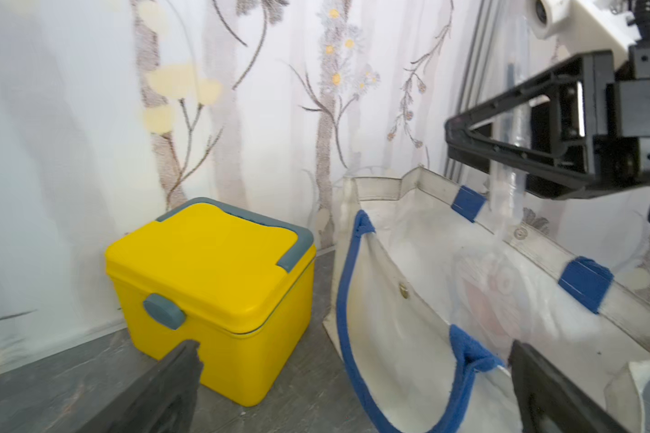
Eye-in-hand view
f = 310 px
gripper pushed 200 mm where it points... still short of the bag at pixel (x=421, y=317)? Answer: no
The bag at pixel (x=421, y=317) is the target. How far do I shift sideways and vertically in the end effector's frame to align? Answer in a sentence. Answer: To line the gripper up with the bag at pixel (x=421, y=317) in its own frame, it should move 5.0 cm to the right and 10.2 cm down.
